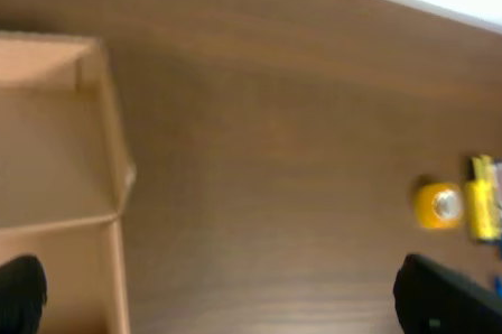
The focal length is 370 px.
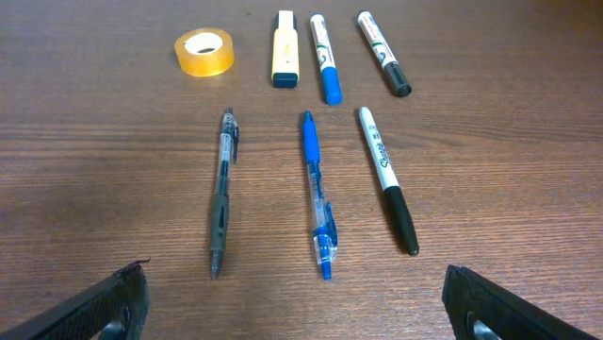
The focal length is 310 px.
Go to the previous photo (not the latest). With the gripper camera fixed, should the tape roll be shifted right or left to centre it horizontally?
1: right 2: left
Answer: 2: left
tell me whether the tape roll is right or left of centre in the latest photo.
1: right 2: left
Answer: 2: left
